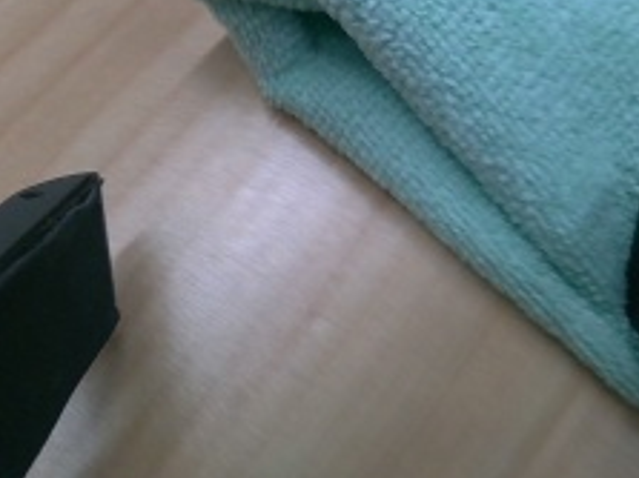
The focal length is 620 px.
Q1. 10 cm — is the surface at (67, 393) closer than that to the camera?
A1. Yes.

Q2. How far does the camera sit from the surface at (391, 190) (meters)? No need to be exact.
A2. 0.11 m, roughly.

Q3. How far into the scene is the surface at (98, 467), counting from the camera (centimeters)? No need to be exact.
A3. It's about 10 cm away.

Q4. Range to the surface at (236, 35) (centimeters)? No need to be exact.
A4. Somewhere near 10 cm.

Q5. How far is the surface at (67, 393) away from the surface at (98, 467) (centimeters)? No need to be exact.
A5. Just about 2 cm.

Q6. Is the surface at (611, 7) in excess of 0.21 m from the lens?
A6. No.

